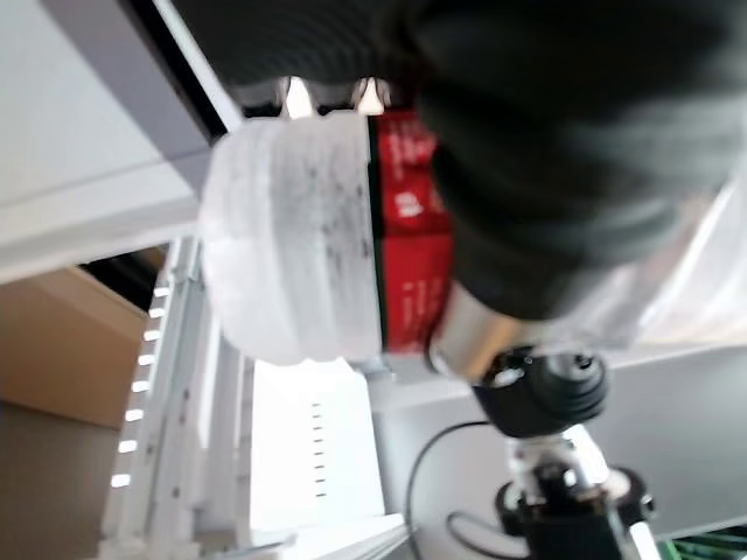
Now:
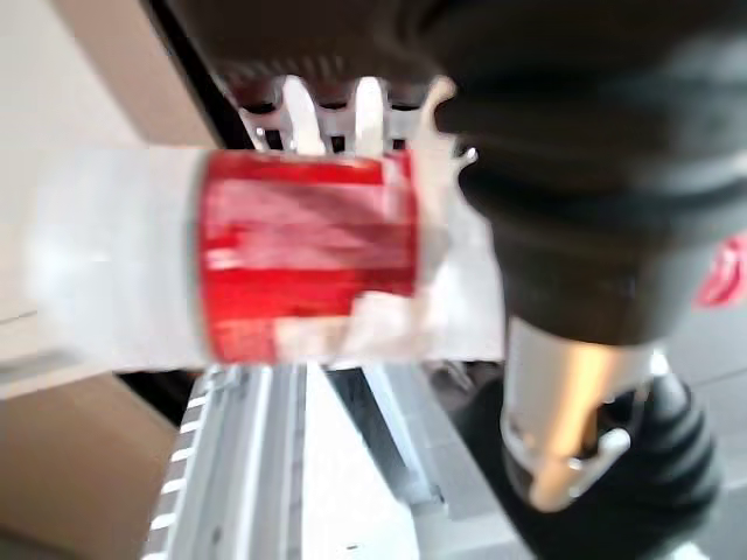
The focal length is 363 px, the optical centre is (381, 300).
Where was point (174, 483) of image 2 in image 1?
[147, 357]
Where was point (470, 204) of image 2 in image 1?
moved
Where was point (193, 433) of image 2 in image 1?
[160, 319]
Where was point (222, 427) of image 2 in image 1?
[185, 315]
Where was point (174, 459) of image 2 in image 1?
[145, 338]
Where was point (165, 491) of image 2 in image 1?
[141, 364]
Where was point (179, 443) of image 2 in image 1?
[148, 326]
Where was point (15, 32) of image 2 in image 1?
out of view
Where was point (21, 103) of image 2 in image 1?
out of view
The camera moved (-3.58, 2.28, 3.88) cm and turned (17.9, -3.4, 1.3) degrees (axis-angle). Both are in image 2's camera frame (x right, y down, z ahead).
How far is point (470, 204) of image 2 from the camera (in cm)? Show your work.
Same point in image 1: it moved, so can't triangulate
Depth by eye ~ 6.6 cm
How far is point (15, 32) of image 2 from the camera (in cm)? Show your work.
Same point in image 1: out of view, so can't triangulate
Depth by eye ~ 18.8 cm
